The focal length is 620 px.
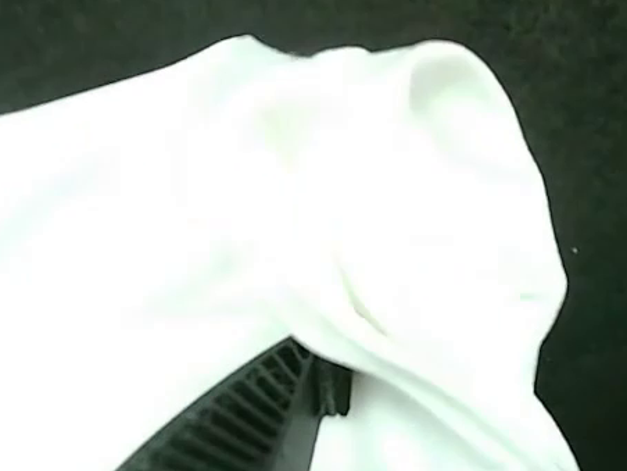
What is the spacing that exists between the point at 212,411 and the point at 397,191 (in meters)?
0.052

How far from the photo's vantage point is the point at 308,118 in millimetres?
122

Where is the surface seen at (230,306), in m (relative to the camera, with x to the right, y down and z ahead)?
(-0.016, 0.014, 0.125)

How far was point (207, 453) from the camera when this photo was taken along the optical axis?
96mm

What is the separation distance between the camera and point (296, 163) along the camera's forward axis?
0.122 meters

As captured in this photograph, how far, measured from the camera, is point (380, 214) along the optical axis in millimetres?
120

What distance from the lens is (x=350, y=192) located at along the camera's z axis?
121 millimetres

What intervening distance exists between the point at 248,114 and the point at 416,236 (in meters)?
0.040

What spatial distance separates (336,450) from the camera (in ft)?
0.409

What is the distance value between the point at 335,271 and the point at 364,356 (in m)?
0.017

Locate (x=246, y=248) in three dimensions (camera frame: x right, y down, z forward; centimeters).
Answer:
(-1.3, 0.2, 12.3)

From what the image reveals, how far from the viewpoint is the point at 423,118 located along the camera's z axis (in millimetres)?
122

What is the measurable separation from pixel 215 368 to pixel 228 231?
0.088 ft

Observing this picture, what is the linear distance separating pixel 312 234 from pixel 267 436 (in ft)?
0.130

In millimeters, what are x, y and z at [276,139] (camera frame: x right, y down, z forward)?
(-7, -19, 123)

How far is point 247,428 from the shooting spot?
0.329 ft

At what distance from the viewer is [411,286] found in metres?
0.119
